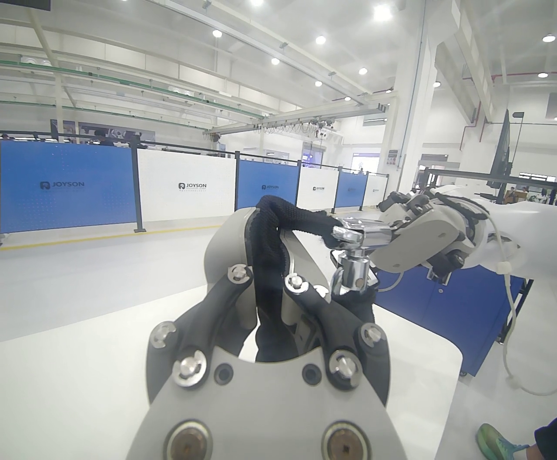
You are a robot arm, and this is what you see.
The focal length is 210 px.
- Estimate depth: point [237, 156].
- 3.4 m
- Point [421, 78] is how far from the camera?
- 4.0 m
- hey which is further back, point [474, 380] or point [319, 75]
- Point [319, 75]
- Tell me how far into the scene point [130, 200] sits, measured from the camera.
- 2.6 m
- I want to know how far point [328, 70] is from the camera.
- 4.7 m
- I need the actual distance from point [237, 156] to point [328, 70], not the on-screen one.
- 3.4 m
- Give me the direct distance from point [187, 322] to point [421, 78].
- 5.9 m
